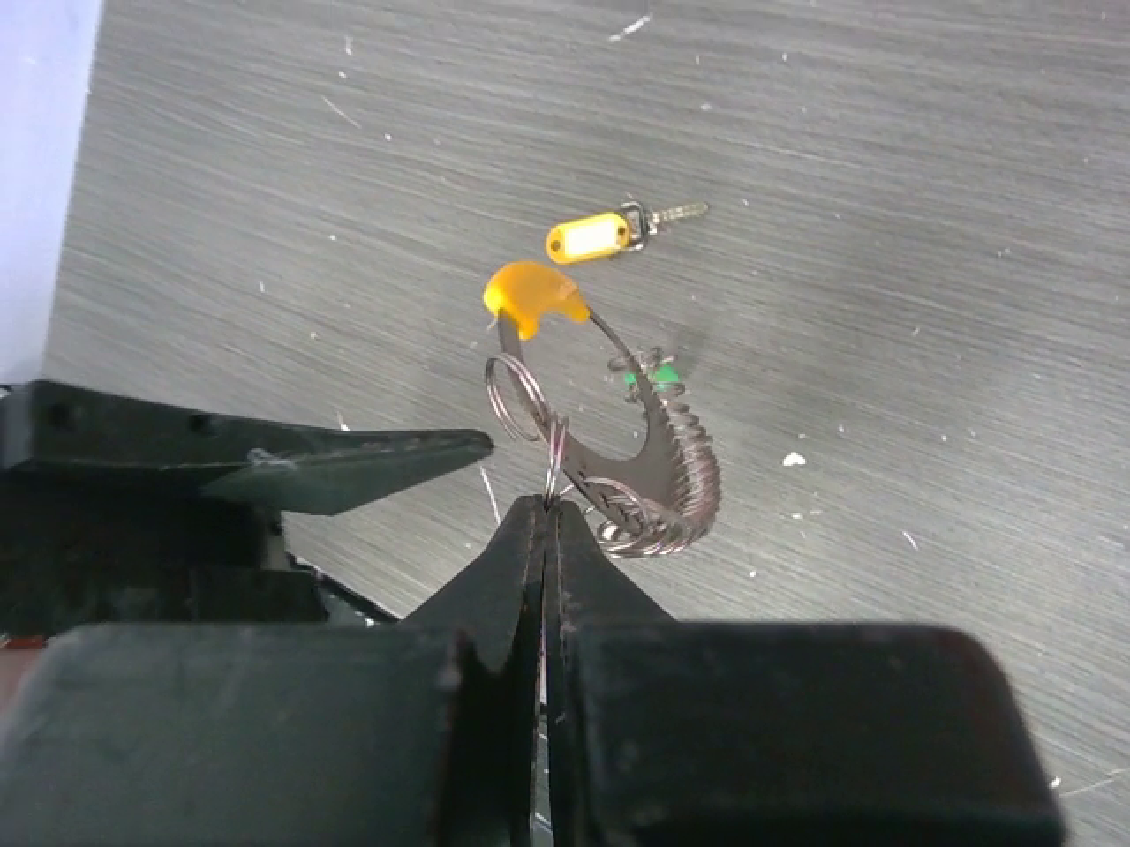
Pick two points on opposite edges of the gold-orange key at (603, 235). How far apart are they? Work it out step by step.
True size ≈ 8.8 cm
Opposite edges: (548, 252), (705, 204)
Size in pixels = √((705 − 548)² + (252 − 204)²) = 164 px
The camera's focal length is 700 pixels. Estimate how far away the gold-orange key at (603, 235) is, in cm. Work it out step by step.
Distance from the camera = focal length × true size ÷ size in pixels = 700 × 8.8 ÷ 164 = 37.6 cm
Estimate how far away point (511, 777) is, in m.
0.063
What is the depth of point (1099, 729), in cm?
30.3
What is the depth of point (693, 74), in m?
0.352
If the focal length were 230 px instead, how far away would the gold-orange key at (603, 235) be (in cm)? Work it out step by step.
Distance from the camera = focal length × true size ÷ size in pixels = 230 × 8.8 ÷ 164 = 12.3 cm
